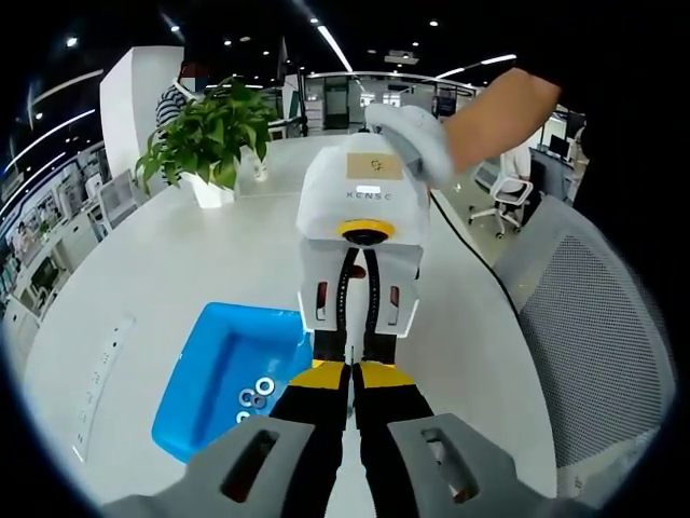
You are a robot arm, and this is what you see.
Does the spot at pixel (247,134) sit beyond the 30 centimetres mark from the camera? Yes.
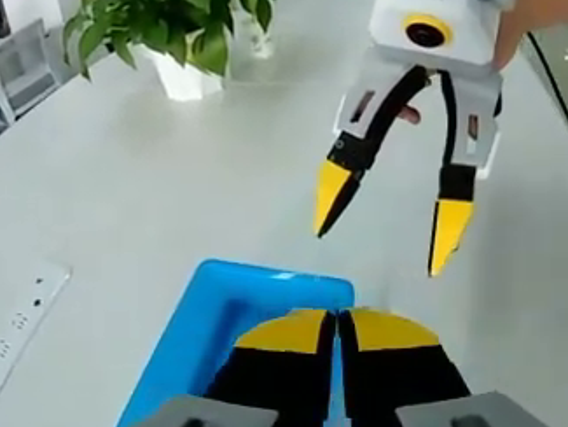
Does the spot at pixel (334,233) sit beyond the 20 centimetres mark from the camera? Yes.
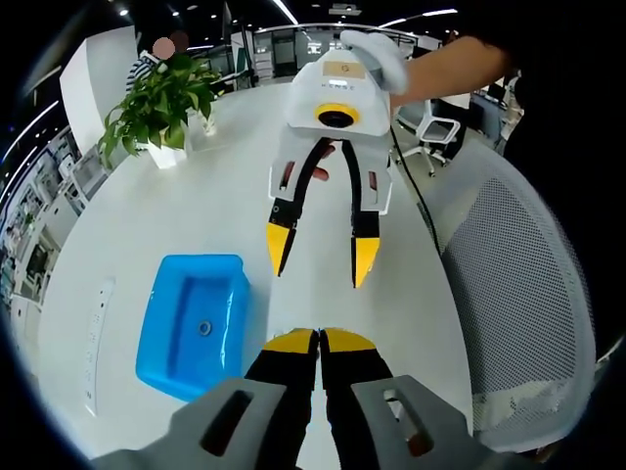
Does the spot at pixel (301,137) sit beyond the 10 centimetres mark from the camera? Yes.
